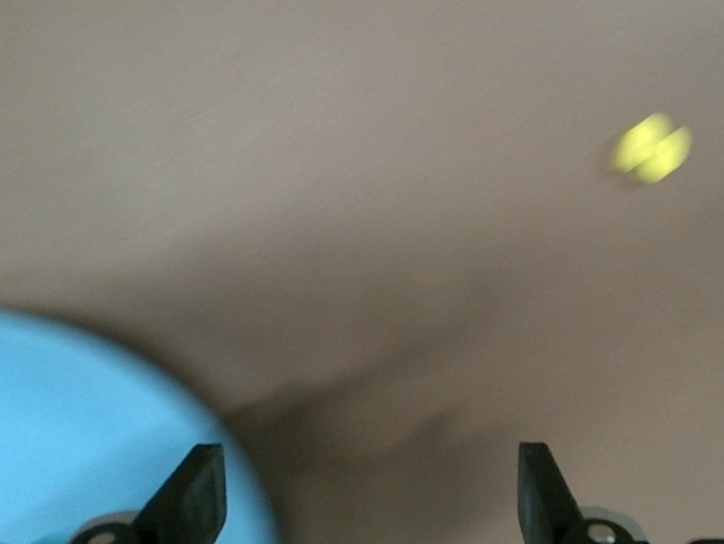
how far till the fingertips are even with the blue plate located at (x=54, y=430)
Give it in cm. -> 2.4
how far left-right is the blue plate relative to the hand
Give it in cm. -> left: 10.5
